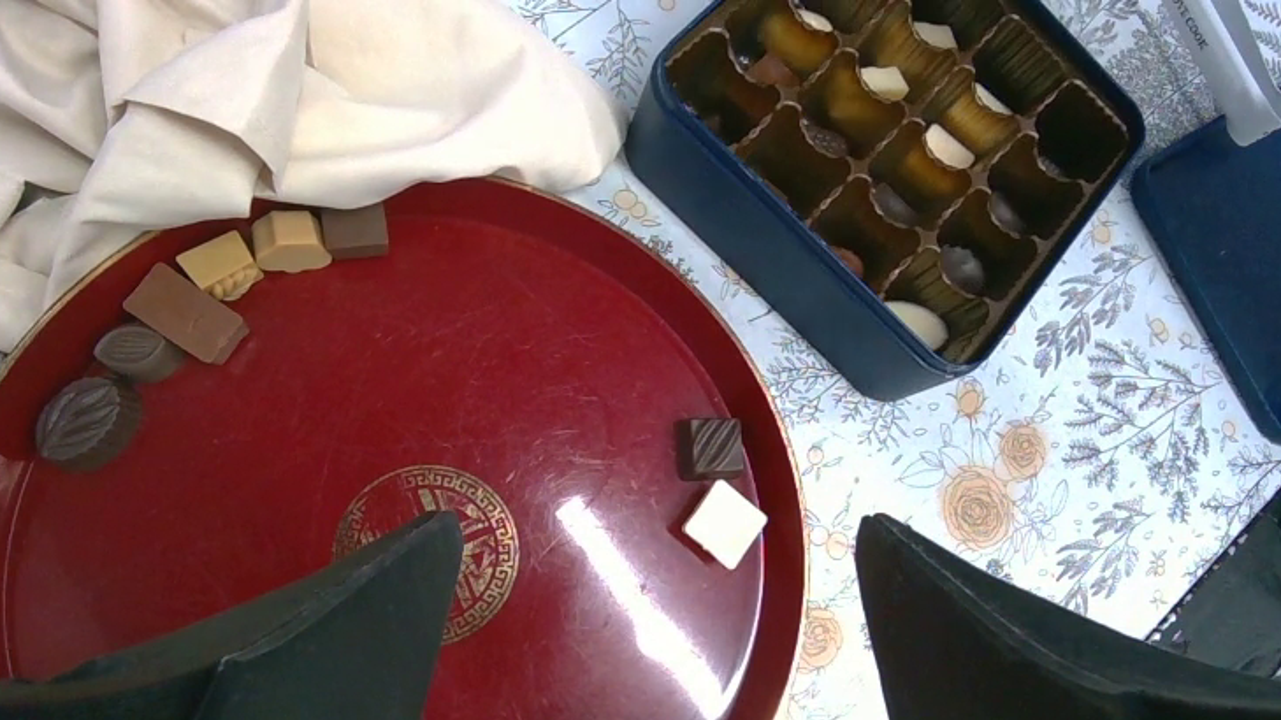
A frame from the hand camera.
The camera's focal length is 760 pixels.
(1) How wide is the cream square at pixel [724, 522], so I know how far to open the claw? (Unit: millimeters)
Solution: 27 millimeters
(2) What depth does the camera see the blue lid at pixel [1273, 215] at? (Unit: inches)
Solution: 17.6 inches
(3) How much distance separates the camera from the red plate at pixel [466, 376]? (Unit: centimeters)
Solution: 30.8 centimeters
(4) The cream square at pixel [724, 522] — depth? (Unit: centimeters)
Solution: 31.0 centimeters
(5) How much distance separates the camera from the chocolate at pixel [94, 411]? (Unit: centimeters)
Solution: 25.9 centimeters
